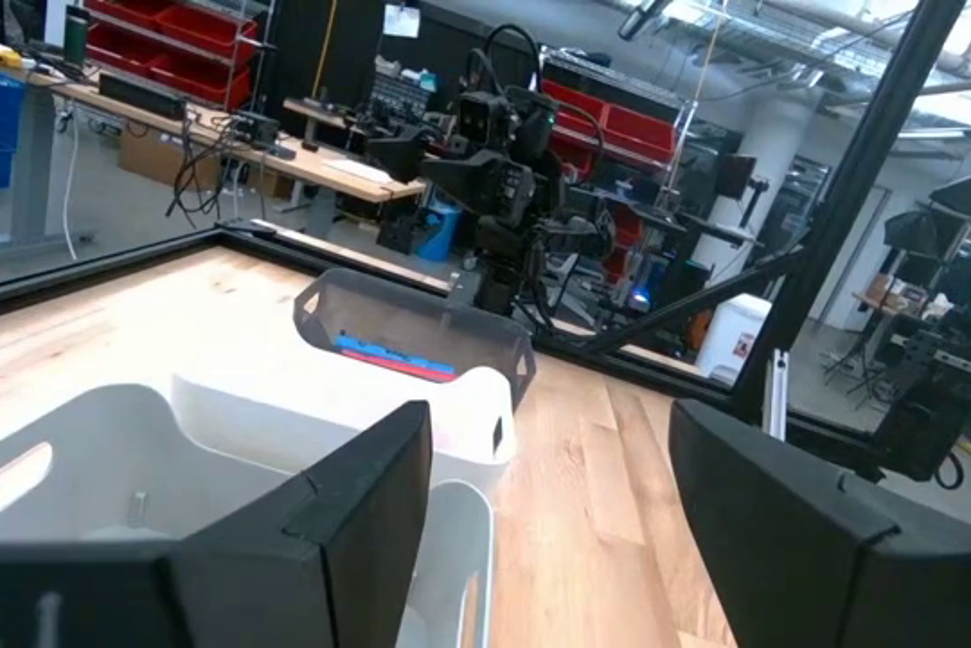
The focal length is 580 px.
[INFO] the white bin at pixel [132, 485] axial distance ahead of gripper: 13.6 cm.
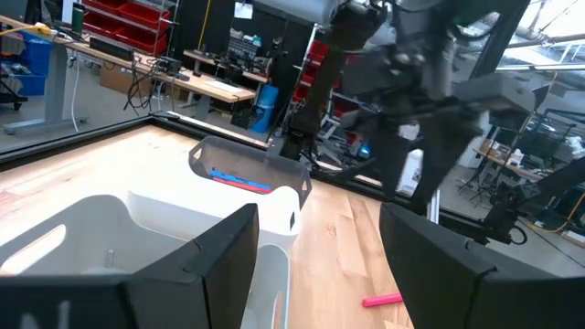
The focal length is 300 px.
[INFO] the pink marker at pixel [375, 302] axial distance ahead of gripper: 20.2 cm.
